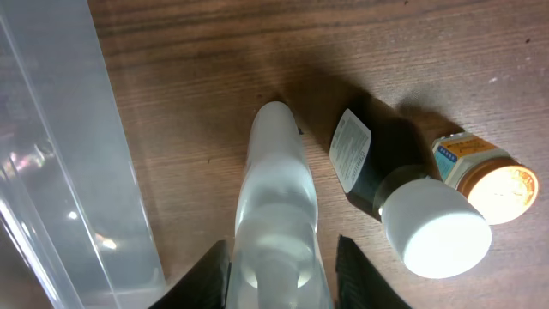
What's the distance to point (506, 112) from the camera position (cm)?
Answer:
18.7
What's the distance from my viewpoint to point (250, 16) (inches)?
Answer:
6.4
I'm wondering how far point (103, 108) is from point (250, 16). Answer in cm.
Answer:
11.4
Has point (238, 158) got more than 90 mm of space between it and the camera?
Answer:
Yes
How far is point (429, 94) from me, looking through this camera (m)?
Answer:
0.182
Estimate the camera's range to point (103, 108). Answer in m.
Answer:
0.184
